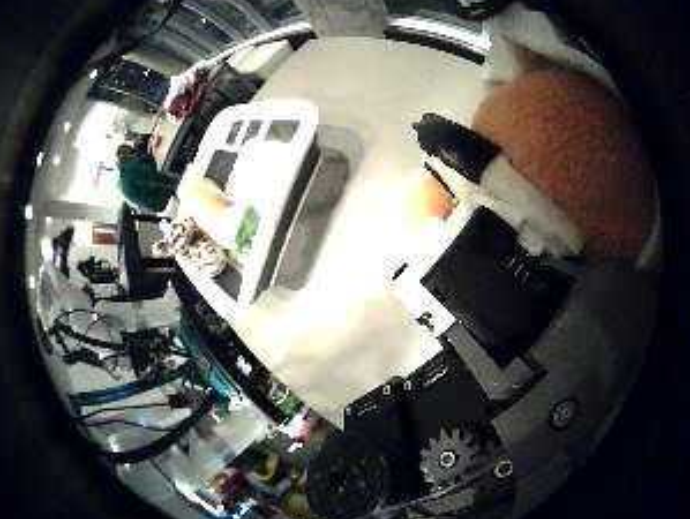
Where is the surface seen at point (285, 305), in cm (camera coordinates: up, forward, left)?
(-10.1, 35.9, 12.9)

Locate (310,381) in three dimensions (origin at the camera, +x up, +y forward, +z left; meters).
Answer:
(-0.281, 0.345, 0.078)

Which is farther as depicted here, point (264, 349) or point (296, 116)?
point (264, 349)

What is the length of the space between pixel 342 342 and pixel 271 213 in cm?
26.2

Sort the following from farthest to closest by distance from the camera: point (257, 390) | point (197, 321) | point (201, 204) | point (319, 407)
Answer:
point (197, 321) → point (257, 390) → point (319, 407) → point (201, 204)

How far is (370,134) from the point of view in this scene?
0.290 m

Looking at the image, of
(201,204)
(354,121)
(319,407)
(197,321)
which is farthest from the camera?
(197,321)

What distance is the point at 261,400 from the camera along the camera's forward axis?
365mm

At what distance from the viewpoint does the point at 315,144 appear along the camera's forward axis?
0.242 metres

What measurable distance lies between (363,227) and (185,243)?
0.332 meters

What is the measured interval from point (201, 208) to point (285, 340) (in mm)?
325

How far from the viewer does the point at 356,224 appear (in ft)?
1.003

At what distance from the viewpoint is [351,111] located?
0.973 feet

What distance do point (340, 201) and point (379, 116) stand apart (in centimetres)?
20.1

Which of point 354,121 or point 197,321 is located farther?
point 197,321

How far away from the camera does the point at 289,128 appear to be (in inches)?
9.55

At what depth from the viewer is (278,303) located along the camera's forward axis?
1.196 ft

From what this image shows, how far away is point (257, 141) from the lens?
0.221m

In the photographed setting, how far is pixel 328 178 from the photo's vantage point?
320 mm

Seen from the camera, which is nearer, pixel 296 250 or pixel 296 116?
pixel 296 116

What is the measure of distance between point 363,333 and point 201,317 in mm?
548

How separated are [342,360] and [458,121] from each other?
522 millimetres

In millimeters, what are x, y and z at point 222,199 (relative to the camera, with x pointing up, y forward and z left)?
(125, 308, 261)
